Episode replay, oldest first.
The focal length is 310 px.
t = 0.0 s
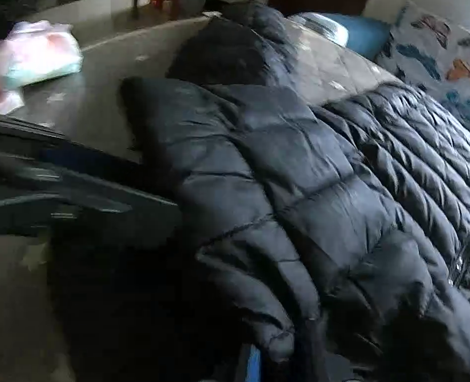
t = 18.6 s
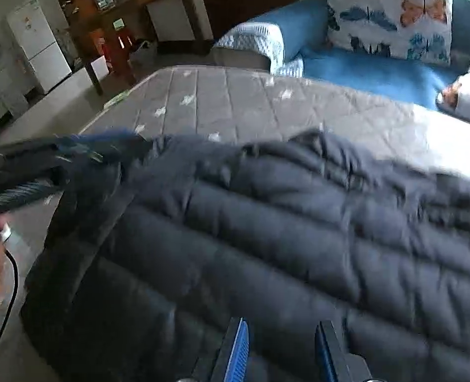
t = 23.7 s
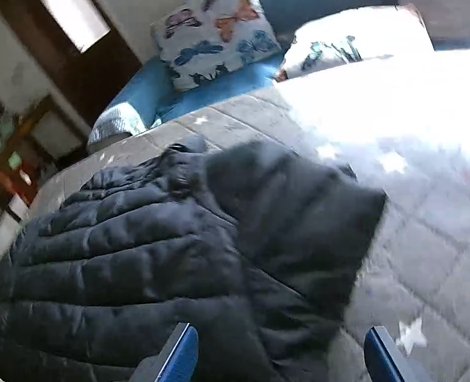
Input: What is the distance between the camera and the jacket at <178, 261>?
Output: Looks like 168 mm.
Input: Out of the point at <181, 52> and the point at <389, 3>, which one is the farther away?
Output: My answer is the point at <181, 52>.
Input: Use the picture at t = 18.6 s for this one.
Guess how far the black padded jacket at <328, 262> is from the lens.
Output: Maybe 147 mm.
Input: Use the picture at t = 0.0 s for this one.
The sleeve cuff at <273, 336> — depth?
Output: Its depth is about 109 mm.
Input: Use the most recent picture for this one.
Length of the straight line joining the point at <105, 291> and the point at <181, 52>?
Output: I'd say 1331 mm.
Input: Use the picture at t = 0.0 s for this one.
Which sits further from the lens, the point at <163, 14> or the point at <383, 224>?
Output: The point at <163, 14> is deeper.
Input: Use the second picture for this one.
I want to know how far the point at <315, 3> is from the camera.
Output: About 1099 mm.
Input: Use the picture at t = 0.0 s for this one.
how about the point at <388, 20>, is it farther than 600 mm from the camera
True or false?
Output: True
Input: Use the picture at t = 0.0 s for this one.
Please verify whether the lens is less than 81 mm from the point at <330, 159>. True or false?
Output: False
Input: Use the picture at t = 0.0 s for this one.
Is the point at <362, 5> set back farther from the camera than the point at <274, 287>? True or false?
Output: True
